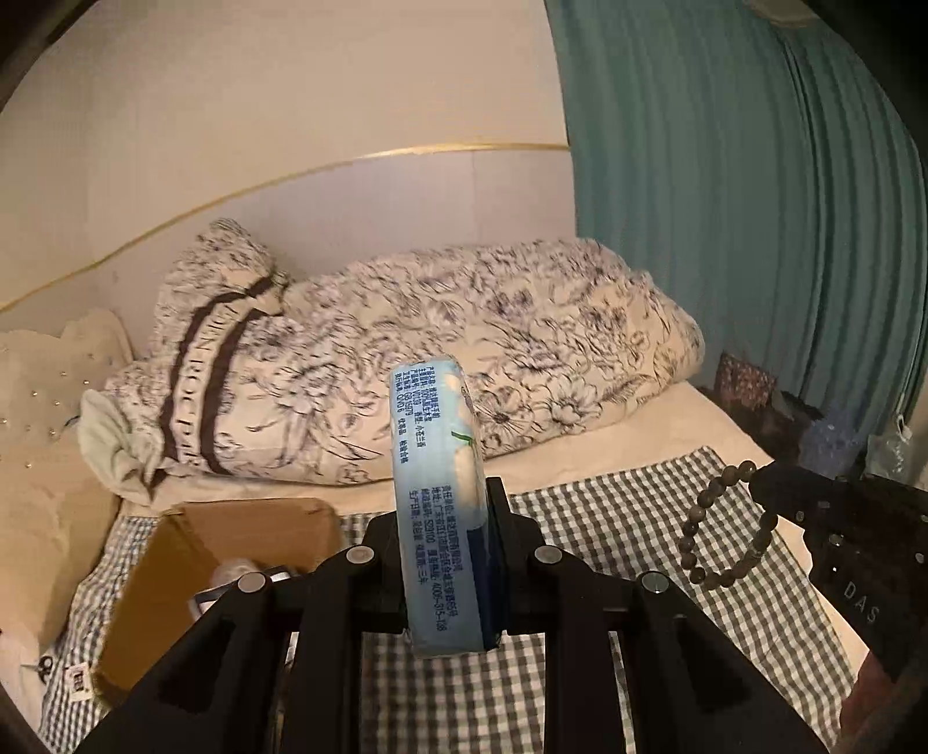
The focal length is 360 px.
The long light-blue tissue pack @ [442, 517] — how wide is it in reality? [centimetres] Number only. 1.9
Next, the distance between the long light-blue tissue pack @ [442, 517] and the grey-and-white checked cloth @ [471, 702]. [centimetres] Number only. 31.8
